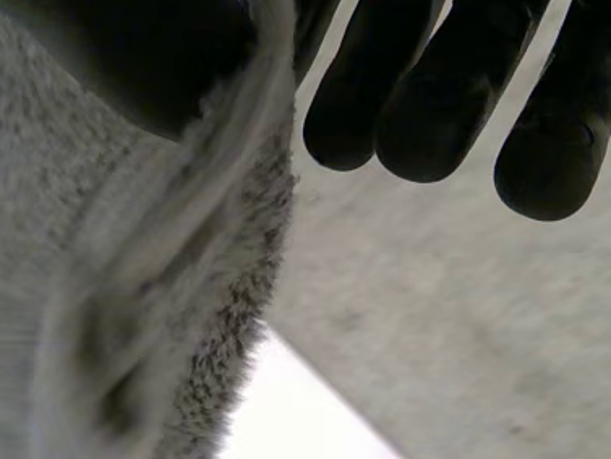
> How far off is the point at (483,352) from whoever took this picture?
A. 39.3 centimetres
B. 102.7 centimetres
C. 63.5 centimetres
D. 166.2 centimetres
C.
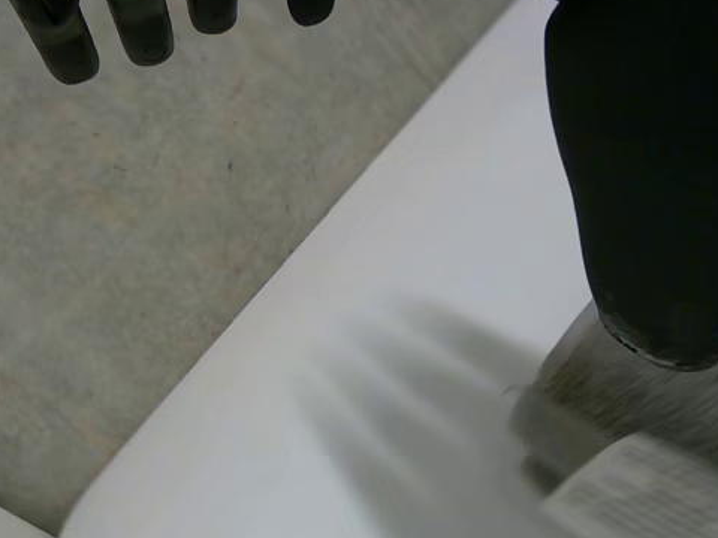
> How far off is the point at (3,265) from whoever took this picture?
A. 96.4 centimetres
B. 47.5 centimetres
B.
